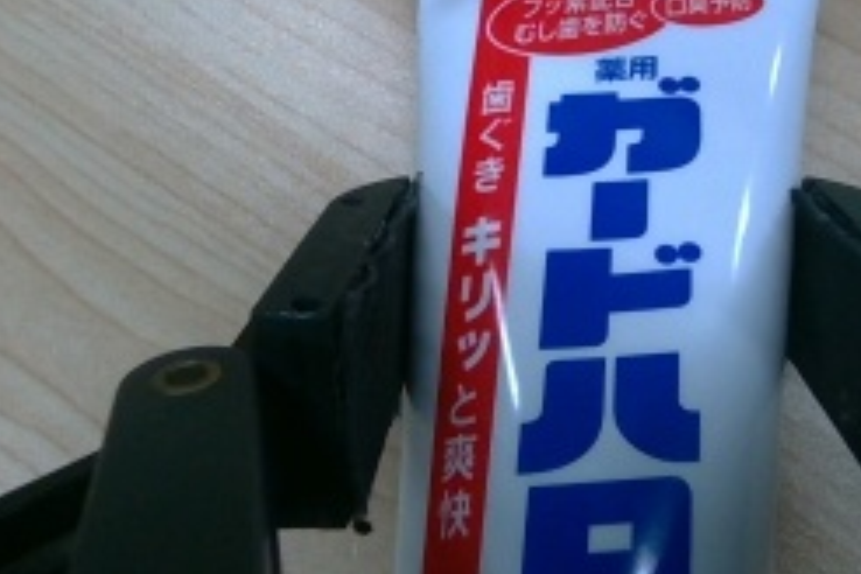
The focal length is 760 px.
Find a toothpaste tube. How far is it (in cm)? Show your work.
Pixel: (610, 292)
Opposite edges: (417, 276), (784, 289)
Size in pixels = √((784 - 417)² + (289 - 276)²) = 367 px
Real size ≈ 4.0 cm
Depth = focal length · real size / size in pixels = 760 · 4.0 / 367 = 8.3 cm
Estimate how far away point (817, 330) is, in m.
0.084
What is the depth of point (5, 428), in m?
0.109
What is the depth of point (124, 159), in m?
0.117
